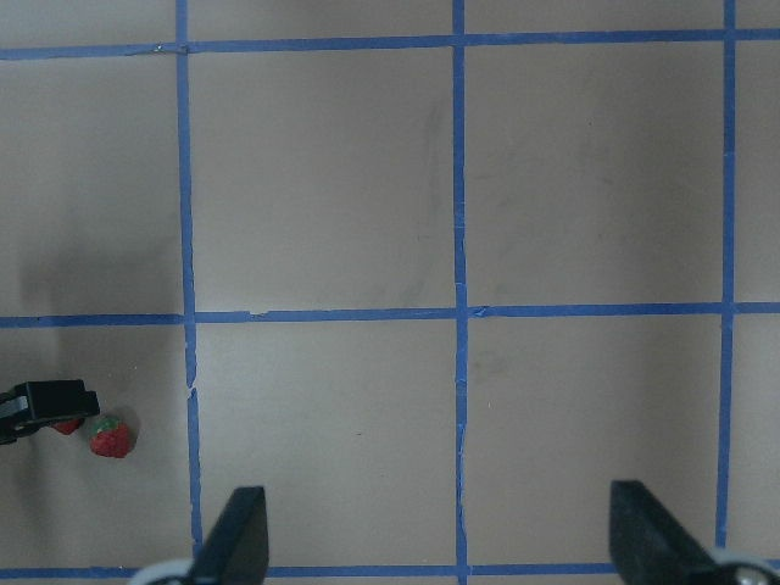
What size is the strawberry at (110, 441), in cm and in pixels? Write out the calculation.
Actual size ≈ 3.5 cm
Edge pixels: (110, 416), (110, 456)
Size in the image = 456 - 416 = 40 px
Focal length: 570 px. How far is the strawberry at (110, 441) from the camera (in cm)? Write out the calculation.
Distance = focal length · actual size / size in the image = 570 · 3.5 / 40 = 49.9 cm
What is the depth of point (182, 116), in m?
0.49
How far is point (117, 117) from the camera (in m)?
0.49
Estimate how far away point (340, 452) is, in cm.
51.0
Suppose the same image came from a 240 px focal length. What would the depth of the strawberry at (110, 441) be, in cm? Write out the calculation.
Distance = focal length · actual size / size in the image = 240 · 3.5 / 40 = 21.0 cm
